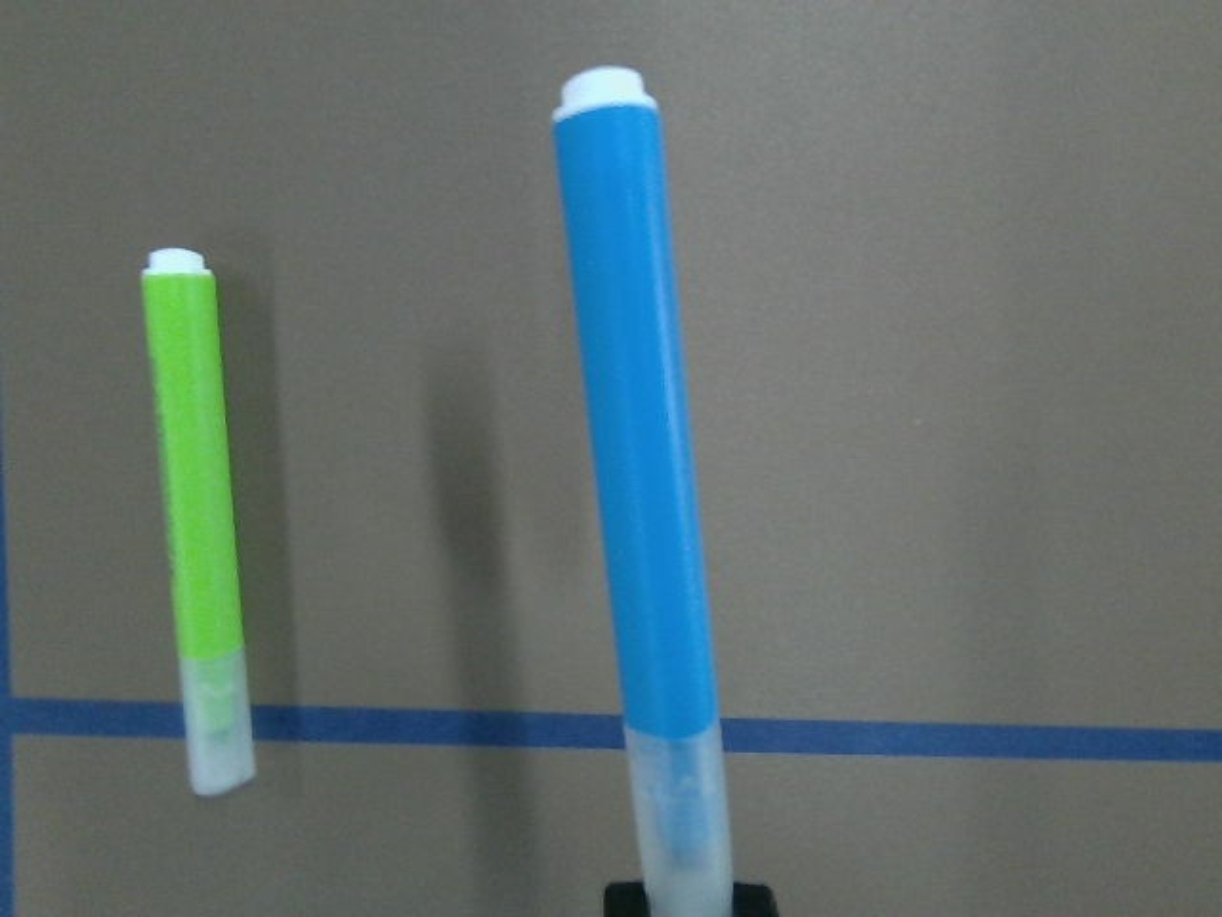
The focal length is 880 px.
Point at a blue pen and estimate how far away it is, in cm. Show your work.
Position in the image: (608, 125)
Opposite edges: (600, 498), (693, 488)
Apparent span = √((693 − 600)² + (498 − 488)²) = 94 px
True span ≈ 1.3 cm
Distance from the camera = focal length × true span ÷ apparent span = 880 × 1.3 ÷ 94 = 12.2 cm
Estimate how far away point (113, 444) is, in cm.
21.9
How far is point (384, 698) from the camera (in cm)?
23.3
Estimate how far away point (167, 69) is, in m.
0.208
